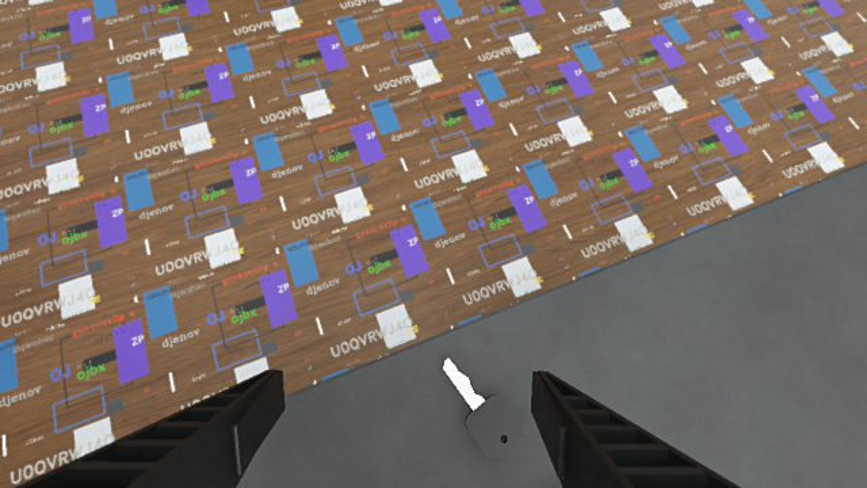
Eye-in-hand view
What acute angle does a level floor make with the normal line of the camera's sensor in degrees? 72
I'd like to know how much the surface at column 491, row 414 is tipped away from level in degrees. 0
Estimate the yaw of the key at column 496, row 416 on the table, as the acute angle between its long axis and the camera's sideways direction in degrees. 53
